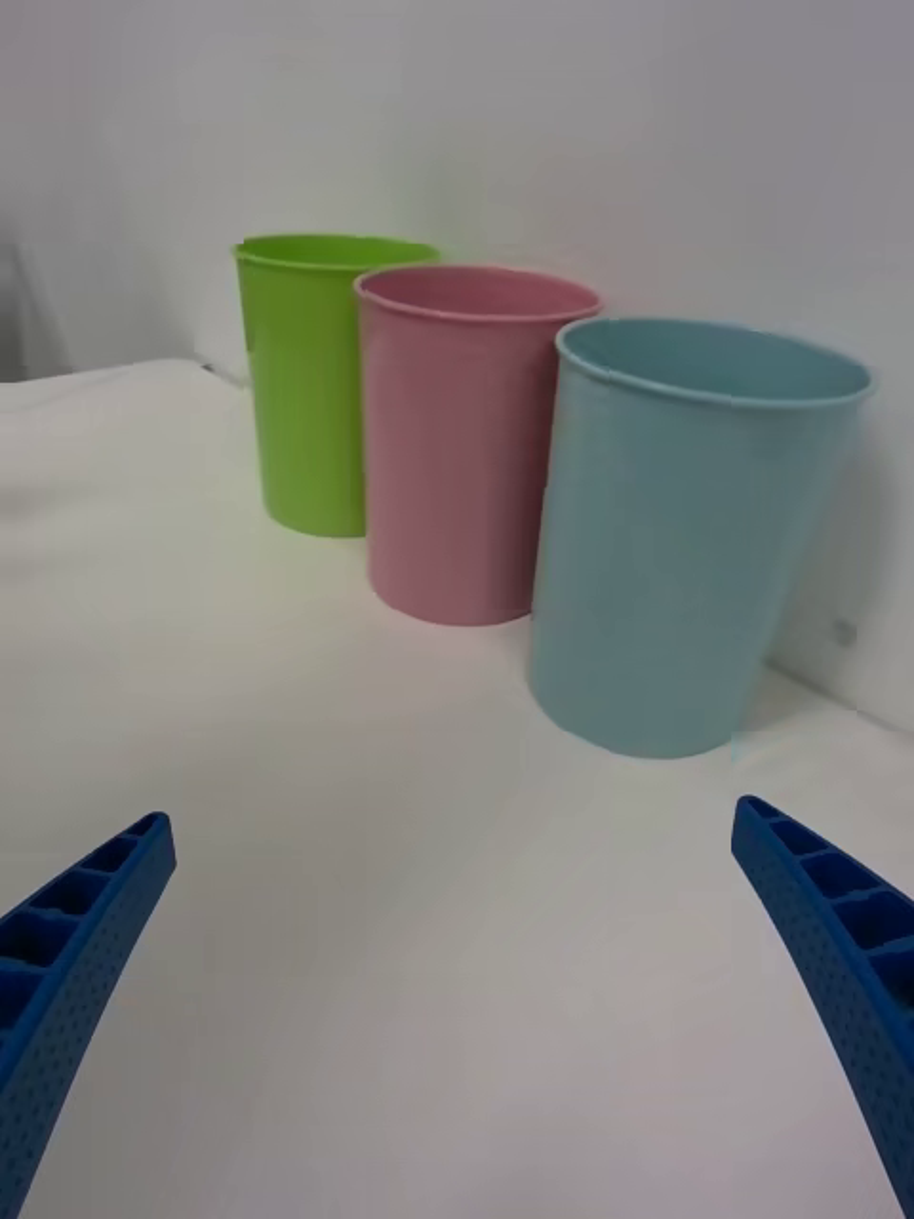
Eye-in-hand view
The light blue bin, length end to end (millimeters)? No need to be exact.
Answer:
Somewhere around 263 millimetres.
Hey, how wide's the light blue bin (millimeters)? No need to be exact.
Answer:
About 144 millimetres across.
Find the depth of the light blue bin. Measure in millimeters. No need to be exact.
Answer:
Approximately 379 millimetres.
